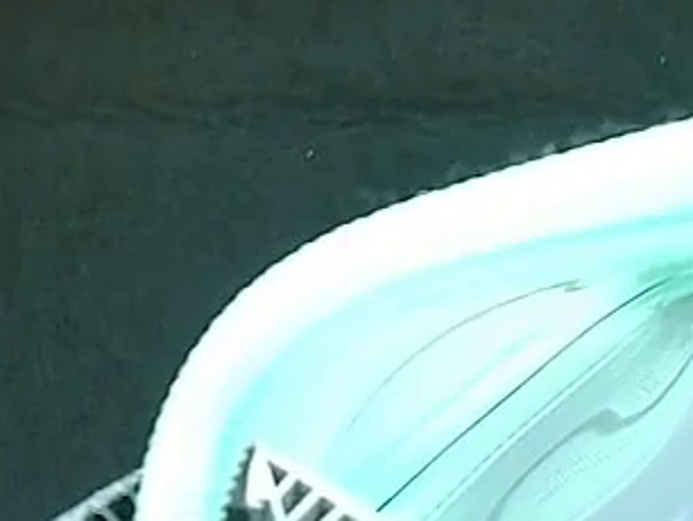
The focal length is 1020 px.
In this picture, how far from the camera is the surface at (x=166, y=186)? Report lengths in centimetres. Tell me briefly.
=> From the lens, the surface at (x=166, y=186) is about 29.8 cm away.
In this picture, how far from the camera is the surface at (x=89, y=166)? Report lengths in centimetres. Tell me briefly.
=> From the lens, the surface at (x=89, y=166) is about 30.6 cm away.
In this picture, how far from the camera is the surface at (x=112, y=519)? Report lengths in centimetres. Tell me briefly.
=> From the lens, the surface at (x=112, y=519) is about 11.6 cm away.
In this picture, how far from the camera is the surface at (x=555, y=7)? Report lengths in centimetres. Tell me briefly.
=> From the lens, the surface at (x=555, y=7) is about 27.9 cm away.
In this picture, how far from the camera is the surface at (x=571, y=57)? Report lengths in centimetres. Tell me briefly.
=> From the lens, the surface at (x=571, y=57) is about 27.5 cm away.
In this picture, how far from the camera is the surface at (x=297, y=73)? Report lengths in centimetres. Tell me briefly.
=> From the lens, the surface at (x=297, y=73) is about 29.5 cm away.
